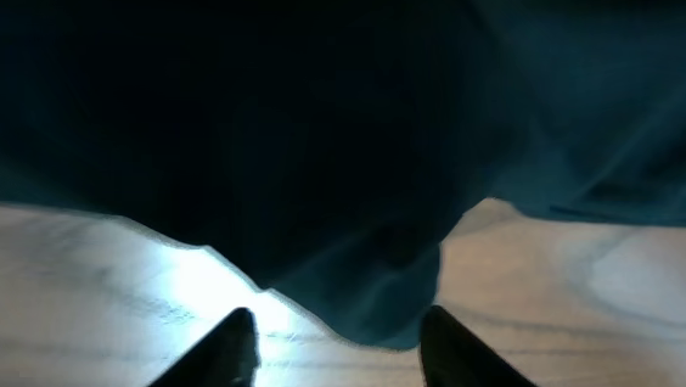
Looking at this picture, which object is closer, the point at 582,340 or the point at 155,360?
the point at 155,360

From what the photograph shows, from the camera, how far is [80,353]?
0.420 ft

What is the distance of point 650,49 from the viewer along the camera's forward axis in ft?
0.46

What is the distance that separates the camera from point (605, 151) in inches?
5.99

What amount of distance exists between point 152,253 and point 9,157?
0.147ft

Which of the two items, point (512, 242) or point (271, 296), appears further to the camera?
point (512, 242)

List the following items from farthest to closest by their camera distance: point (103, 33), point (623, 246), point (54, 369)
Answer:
1. point (623, 246)
2. point (54, 369)
3. point (103, 33)

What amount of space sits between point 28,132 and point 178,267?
55mm

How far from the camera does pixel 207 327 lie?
0.453ft

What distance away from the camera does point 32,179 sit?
0.10 metres

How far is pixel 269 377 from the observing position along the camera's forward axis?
155mm

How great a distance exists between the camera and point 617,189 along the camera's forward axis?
159 millimetres

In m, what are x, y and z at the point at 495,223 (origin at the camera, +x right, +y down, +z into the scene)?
(0.061, 0.012, 0.157)

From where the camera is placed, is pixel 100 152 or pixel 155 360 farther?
pixel 155 360

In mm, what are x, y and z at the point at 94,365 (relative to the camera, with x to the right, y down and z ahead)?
(-83, 58, 131)

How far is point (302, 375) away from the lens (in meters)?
0.16

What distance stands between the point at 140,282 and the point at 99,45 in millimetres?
71

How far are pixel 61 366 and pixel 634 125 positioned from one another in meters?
0.22

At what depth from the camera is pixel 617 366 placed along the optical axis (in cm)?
22.9

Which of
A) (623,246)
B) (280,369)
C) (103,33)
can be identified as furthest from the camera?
(623,246)

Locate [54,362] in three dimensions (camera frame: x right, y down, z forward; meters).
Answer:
(-0.094, 0.055, 0.126)

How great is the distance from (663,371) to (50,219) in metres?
0.33

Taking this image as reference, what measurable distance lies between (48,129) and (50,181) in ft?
0.04
